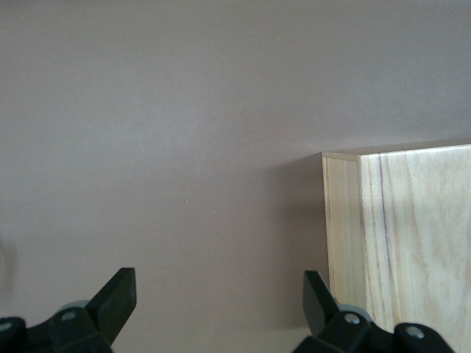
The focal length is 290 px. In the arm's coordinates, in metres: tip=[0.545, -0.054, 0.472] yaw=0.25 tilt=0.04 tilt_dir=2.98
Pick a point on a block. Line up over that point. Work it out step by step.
Block: pixel (398, 200)
Spot straight below the gripper: (240, 191)
Gap right in the picture ~ 0.242 m
Gap up in the picture ~ 0.006 m, after correcting for the viewing angle (in raw pixels, the point is below the landing spot)
Picture right, in the arm's axes = (cos(yaw), sin(yaw)) = (cos(0.25), sin(0.25)) = (0.969, 0.247)
Picture up, in the arm's axes = (-sin(yaw), cos(yaw)) = (-0.247, 0.969)
Move = gap right * picture right + gap up * picture up = 0.242 * (0.969, 0.247) + 0.006 * (-0.247, 0.969) = (0.233, 0.066) m
New position = tip + move = (0.545, -0.054) + (0.233, 0.066) = (0.778, 0.012) m
Length of the move = sqrt(0.233**2 + 0.066**2) = 0.242 m
Lined up already (within 0.02 m)? 0.242 >= 0.02, so no
